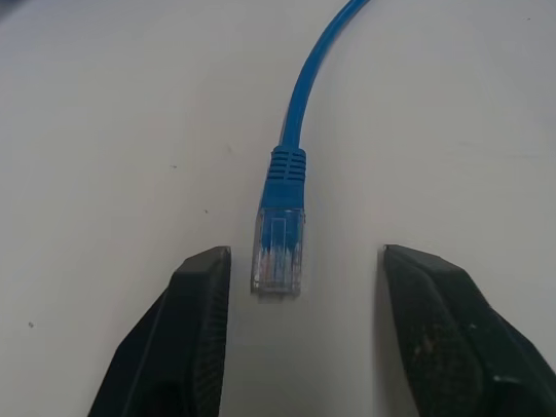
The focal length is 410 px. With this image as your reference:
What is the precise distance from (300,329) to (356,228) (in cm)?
3.4

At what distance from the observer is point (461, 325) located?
0.209ft

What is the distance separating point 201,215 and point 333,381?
61 mm

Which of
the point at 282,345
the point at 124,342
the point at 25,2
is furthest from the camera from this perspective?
the point at 25,2

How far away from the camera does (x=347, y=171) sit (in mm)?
130

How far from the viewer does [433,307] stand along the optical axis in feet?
0.240

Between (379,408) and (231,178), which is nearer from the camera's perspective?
(379,408)

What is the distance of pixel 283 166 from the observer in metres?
0.116

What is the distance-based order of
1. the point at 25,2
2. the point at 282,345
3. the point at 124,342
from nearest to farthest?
the point at 124,342 → the point at 282,345 → the point at 25,2

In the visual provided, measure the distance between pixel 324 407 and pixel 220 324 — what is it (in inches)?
1.27

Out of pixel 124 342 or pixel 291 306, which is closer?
pixel 124 342

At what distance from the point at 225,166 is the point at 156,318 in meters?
0.072

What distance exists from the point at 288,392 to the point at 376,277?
0.038 metres

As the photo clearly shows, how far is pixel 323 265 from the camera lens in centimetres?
11.4

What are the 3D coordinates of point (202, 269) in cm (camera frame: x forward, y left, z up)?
(8.3, 1.5, -1.3)

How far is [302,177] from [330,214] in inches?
0.63

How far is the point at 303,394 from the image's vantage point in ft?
0.313

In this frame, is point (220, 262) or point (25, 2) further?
point (25, 2)

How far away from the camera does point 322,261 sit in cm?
11.5

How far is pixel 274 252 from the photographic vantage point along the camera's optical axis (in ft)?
0.344

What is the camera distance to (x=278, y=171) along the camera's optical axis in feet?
0.380

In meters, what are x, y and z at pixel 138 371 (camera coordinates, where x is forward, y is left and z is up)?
(0.063, 0.022, -0.026)

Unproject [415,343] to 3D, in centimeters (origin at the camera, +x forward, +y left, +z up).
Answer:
(8.2, -2.8, -2.8)
